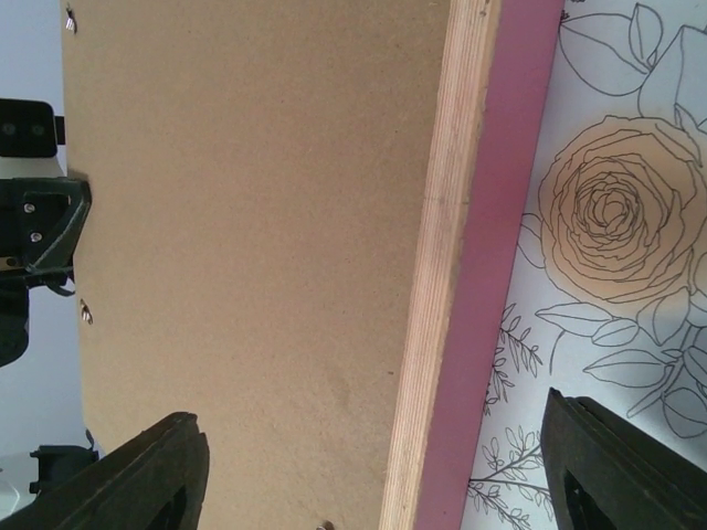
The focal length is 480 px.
Please tell me the depth of the point at (696,263) as seen from the camera.
(A) 9 centimetres (B) 4 centimetres
(A)

depth of the point at (623,392)
(A) 5 centimetres (B) 7 centimetres (C) 10 centimetres (D) 3 centimetres
(C)

How far away from the viewer does the point at (202,399) sit?
(A) 41 centimetres (B) 24 centimetres (C) 71 centimetres
(B)

